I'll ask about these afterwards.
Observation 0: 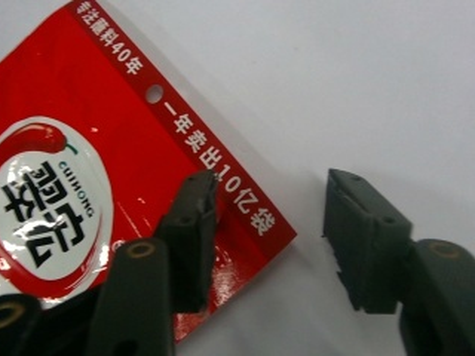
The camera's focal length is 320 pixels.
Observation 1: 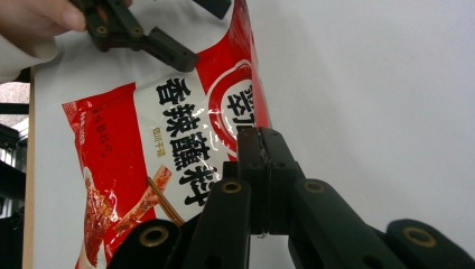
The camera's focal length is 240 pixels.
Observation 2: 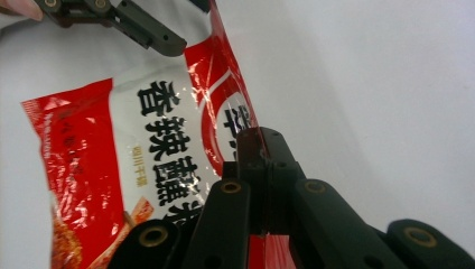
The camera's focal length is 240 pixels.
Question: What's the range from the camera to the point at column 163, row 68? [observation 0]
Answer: 0.142 m

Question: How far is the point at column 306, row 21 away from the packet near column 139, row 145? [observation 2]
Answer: 0.141 m

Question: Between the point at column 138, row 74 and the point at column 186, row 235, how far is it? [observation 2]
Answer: 0.148 m

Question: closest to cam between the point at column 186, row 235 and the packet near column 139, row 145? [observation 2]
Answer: the point at column 186, row 235

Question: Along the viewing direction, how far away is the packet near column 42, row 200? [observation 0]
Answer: 0.132 m

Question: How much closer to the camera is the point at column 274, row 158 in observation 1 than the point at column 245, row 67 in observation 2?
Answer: 0.082 m

